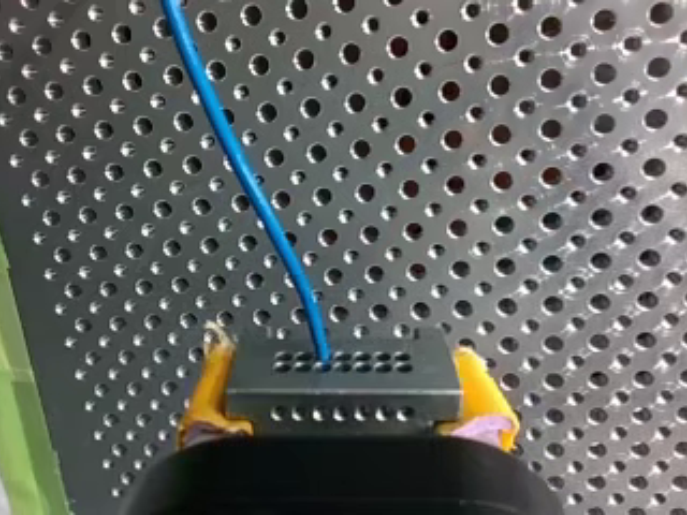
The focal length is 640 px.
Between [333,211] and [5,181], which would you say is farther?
[5,181]

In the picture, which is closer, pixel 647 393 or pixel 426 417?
pixel 426 417

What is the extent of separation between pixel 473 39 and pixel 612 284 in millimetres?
124

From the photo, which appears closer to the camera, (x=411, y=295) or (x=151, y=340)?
(x=411, y=295)

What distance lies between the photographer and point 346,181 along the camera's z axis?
295mm

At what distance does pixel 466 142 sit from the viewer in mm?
281

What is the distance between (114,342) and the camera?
1.137ft

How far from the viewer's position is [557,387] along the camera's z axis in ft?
1.036

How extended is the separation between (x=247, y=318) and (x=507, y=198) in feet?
0.461

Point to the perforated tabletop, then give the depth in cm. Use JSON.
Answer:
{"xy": [572, 215], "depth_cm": 28.5}

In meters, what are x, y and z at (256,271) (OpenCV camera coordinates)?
(-0.043, 0.007, 0.318)

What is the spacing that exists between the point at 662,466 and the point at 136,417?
0.280 metres

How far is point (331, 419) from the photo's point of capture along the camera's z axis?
116 millimetres

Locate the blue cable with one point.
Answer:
[245,174]

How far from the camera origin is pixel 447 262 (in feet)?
0.989

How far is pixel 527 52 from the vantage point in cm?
26.8

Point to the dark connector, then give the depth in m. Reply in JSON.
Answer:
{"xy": [344, 376], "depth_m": 0.117}

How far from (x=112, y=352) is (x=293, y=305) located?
0.108 metres

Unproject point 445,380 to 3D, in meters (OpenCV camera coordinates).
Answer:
(0.019, 0.023, 0.118)

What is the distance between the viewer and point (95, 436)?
14.69 inches
